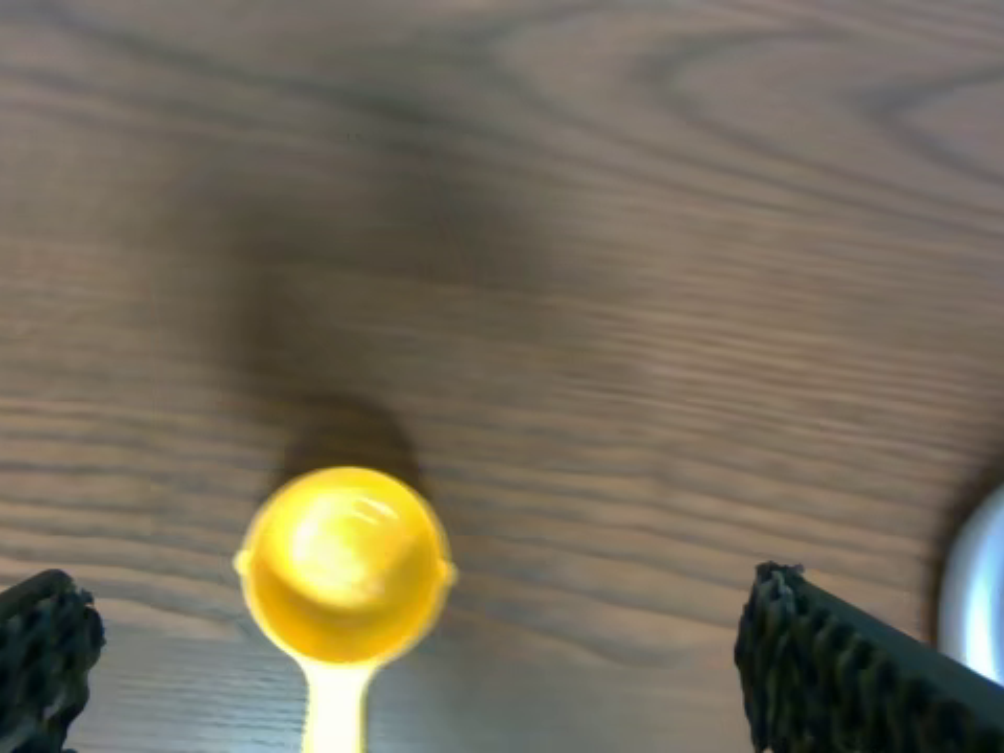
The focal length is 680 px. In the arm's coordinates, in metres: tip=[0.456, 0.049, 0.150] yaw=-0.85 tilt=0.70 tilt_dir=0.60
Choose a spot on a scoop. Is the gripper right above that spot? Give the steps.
Scoop: at (346, 572)
Going straight down, the gripper lands at: (376, 569)
Error right in the picture: about -0.011 m
Error up in the picture: about -0.001 m
Picture right, in the arm's axes = (cos(yaw), sin(yaw)) = (cos(-0.85), sin(-0.85)) = (0.660, -0.751)
Picture up, in the arm's axes = (-sin(yaw), cos(yaw)) = (0.751, 0.660)
Move = error right * picture right + error up * picture up = -0.011 * (0.660, -0.751) + (-0.001) * (0.751, 0.660) = (-0.008, 0.008) m
New position = tip + move = (0.456, 0.049) + (-0.008, 0.008) = (0.448, 0.057) m
Length of the move = sqrt((-0.008)^2 + 0.008^2) = 0.011 m
Lined up (within 0.02 m)? 0.011 < 0.02, so yes
